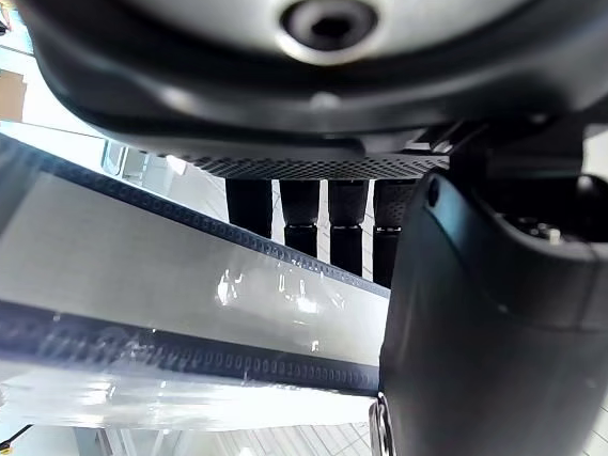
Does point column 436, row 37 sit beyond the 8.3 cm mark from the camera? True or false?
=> false
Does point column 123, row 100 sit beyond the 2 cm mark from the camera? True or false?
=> true
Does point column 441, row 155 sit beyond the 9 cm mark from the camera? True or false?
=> false
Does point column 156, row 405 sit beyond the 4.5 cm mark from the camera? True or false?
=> true
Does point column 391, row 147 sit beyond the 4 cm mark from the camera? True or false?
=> true
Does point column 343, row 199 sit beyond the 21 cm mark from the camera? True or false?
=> false
